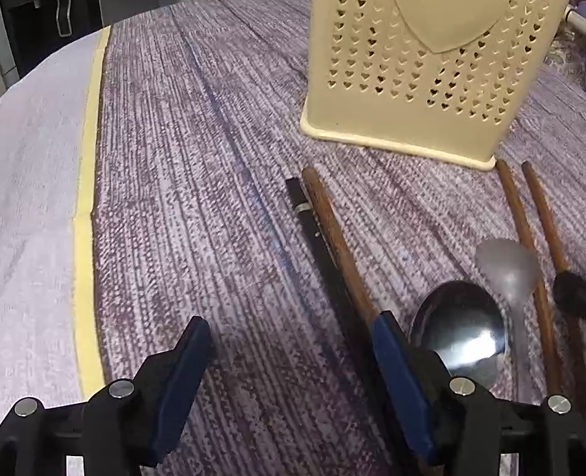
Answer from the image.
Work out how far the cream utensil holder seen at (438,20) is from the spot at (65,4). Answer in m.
roughly 0.754 meters
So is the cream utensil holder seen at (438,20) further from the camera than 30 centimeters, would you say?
nope
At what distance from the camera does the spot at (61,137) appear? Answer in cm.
roughly 19.9 centimeters
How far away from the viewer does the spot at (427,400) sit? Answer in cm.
roughly 6.9 centimeters
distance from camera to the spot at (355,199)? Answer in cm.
roughly 17.4 centimeters
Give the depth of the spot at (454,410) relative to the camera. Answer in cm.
roughly 6.5 centimeters
